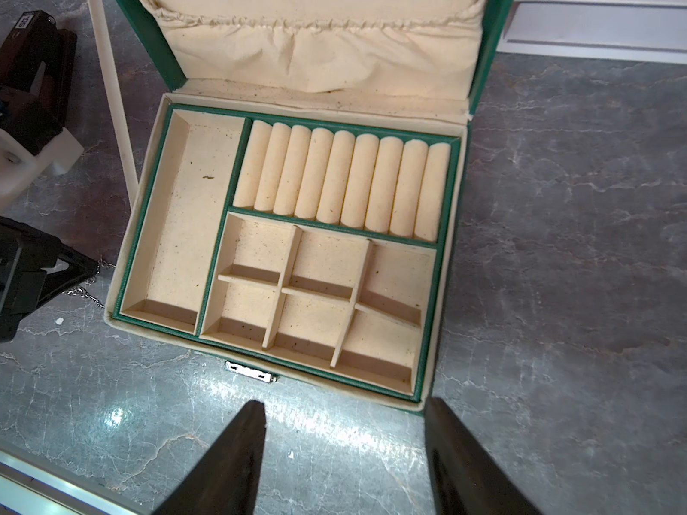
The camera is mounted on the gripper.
Prompt: Which object, the point at [125, 48] or the small metal clasp at [249, 372], has more distance to the camera?
Response: The point at [125, 48]

Prompt: I'm wondering how far the point at [168, 137] is from the small metal clasp at [249, 372].
Response: 17.5 cm

Prompt: Guess how far the point at [633, 221] is from the lens.
Response: 21.9 cm

Prompt: Work out how far the point at [65, 89] is from the camera's viewpoint.
Response: 30.7 cm

Prompt: State how much farther from the camera the point at [168, 137] is than the point at [237, 34].
Response: 3.1 cm

Prompt: From where this photo was taken, how far away is the point at [494, 281]?
Response: 22.7 cm

Prompt: What's the distance from my viewpoint to the point at [193, 435]?
Response: 24.7 cm

Prompt: dist the point at [494, 281] to the point at [125, 48]?
Response: 43.2 cm

